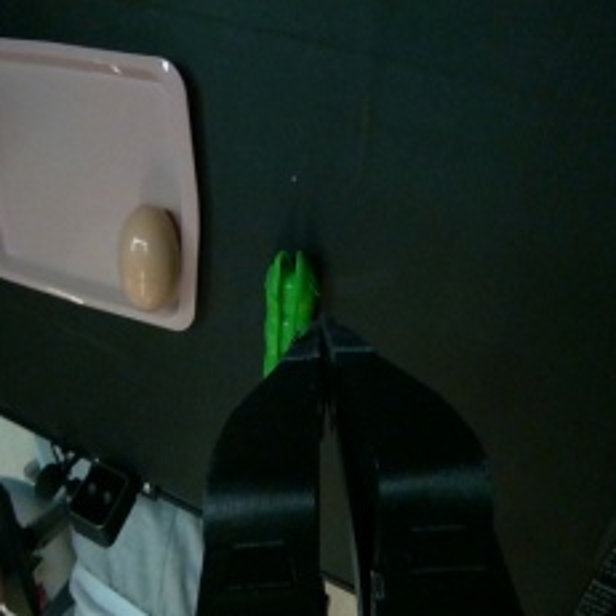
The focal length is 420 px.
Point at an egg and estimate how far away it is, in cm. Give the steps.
Pixel: (150, 241)
Endpoints: (121, 258), (180, 258)
Size in the image = 180 − 121 = 59 px
True size ≈ 4.1 cm
Depth = focal length × true size / size in the image = 420 × 4.1 / 59 = 29.2 cm
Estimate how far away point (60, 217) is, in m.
0.370
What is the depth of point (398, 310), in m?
0.283
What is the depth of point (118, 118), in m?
0.317
